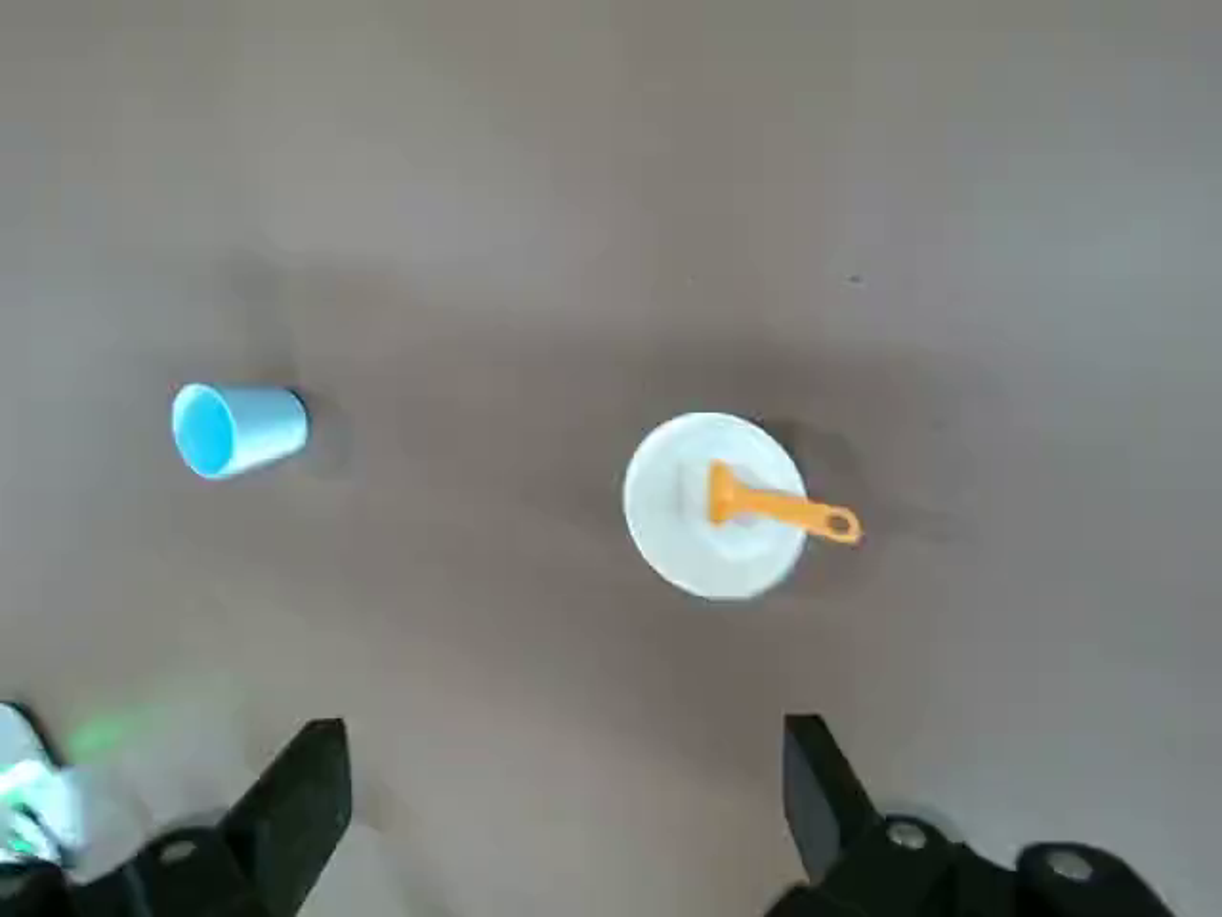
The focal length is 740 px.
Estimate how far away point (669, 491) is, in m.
0.515
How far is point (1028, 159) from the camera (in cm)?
40.1
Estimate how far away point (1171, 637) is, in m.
0.414
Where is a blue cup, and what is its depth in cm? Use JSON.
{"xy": [231, 430], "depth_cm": 57.3}
